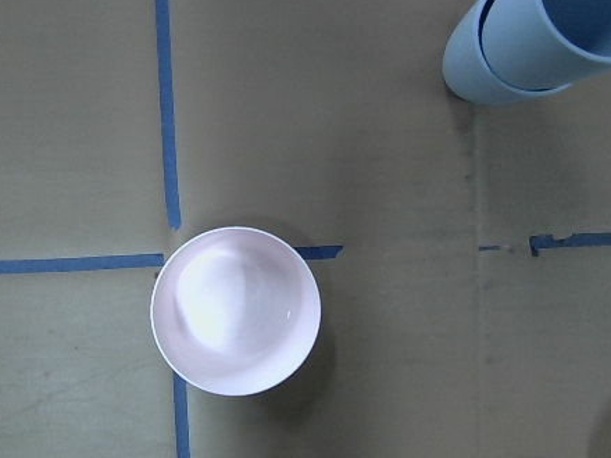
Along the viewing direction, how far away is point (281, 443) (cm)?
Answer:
Approximately 50.2 cm.
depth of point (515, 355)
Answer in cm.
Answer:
The depth is 51.9 cm.
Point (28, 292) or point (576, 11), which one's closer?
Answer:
Point (576, 11), I think.
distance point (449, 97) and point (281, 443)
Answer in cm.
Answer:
About 29.9 cm, straight-line.
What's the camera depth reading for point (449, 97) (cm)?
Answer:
The depth is 50.3 cm.
